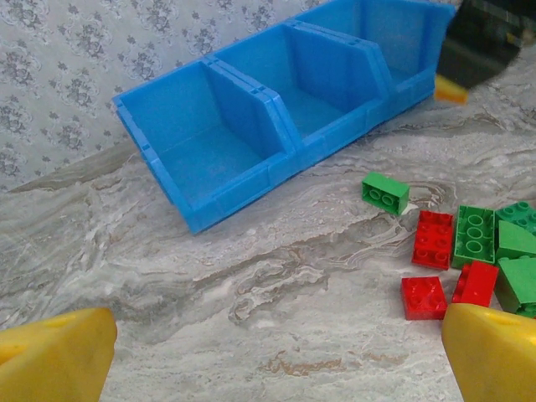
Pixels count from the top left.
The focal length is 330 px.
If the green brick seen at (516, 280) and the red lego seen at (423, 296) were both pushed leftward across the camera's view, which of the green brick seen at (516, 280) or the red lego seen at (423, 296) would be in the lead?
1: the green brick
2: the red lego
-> 2
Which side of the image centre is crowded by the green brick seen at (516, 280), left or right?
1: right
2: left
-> 1
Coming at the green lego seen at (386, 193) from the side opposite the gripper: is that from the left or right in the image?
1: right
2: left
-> 1
